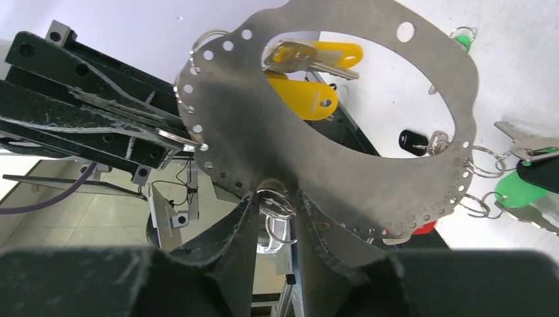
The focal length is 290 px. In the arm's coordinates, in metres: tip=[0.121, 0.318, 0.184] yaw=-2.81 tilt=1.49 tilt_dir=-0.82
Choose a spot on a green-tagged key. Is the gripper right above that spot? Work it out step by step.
Green-tagged key: at (525, 193)
Spot straight below the gripper: (378, 197)
Gap right in the image ≈ -0.003 m
Gap up in the image ≈ 0.005 m
Image right, in the arm's axes = (cos(yaw), sin(yaw)) = (cos(-2.81), sin(-2.81)) = (-0.946, -0.326)
Image up, in the arm's axes = (-sin(yaw), cos(yaw)) = (0.326, -0.946)
Move = gap right * image right + gap up * image up = -0.003 * (-0.946, -0.326) + 0.005 * (0.326, -0.946) = (0.004, -0.004) m
Goal = tip + move = (0.121, 0.318) + (0.004, -0.004) = (0.125, 0.314) m
Distance to move = sqrt(0.004^2 + (-0.004)^2) = 0.006 m
Lined up (within 0.02 m)? 0.006 < 0.02, so yes
